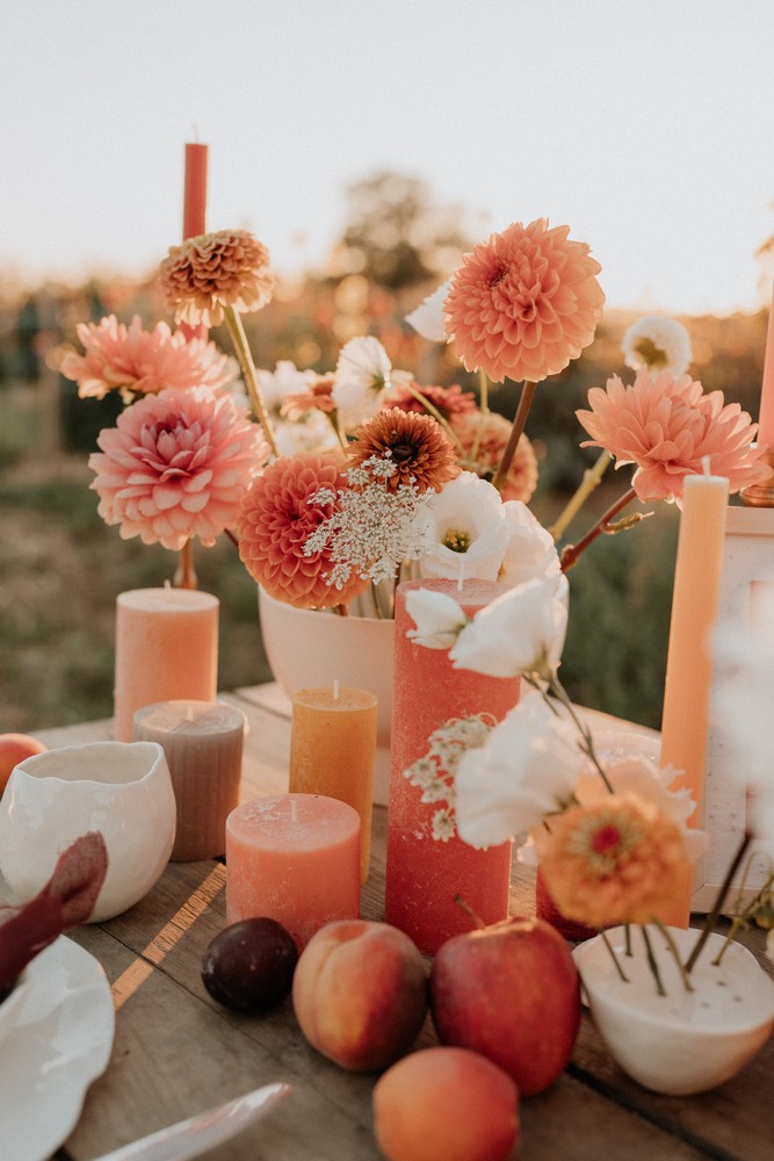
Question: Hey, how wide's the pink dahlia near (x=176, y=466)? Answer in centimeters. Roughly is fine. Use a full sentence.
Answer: The breadth of the pink dahlia near (x=176, y=466) is about 11 centimeters.

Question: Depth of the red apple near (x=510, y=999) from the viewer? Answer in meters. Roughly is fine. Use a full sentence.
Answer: The estimated depth of the red apple near (x=510, y=999) from the camera is 0.71 meters.

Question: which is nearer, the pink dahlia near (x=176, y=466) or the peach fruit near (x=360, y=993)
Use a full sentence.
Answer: Of the two, the pink dahlia near (x=176, y=466) and the peach fruit near (x=360, y=993), the one nearest the camera is the peach fruit.

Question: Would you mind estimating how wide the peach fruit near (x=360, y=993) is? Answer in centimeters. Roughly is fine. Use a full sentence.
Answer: The peach fruit near (x=360, y=993) is approximately 7 centimeters in width.

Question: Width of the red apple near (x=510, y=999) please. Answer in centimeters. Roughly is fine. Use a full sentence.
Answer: A grasp on the red apple near (x=510, y=999) requires a jaw opening of about 7 centimeters.

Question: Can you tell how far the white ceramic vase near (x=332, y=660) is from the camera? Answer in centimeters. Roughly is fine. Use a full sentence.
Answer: Along the camera's viewing axis, the white ceramic vase near (x=332, y=660) is 101 centimeters out.

